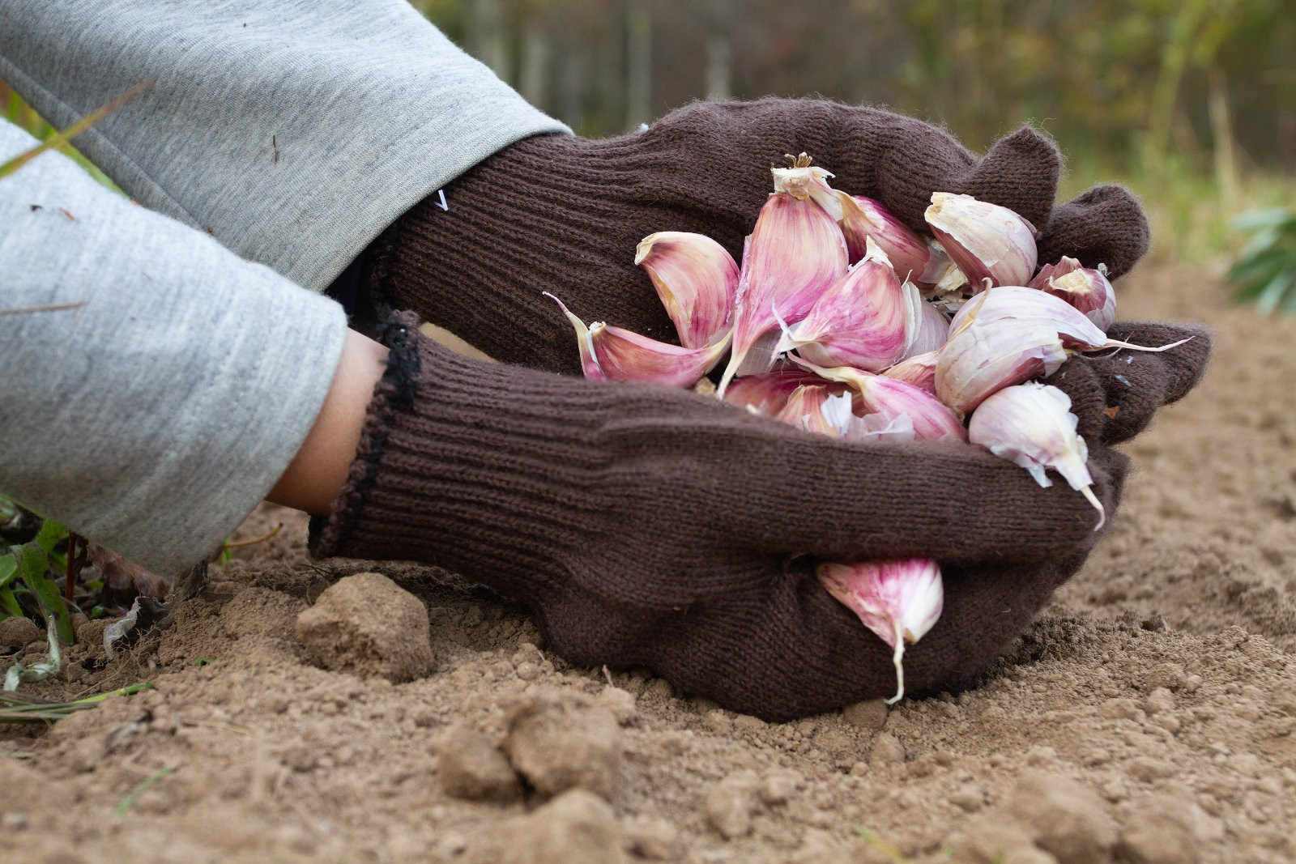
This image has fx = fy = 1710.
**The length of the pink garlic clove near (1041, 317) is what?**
approximately 56mm

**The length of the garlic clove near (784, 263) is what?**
approximately 65mm

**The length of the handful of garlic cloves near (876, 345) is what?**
approximately 162mm

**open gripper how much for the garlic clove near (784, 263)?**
approximately 25mm

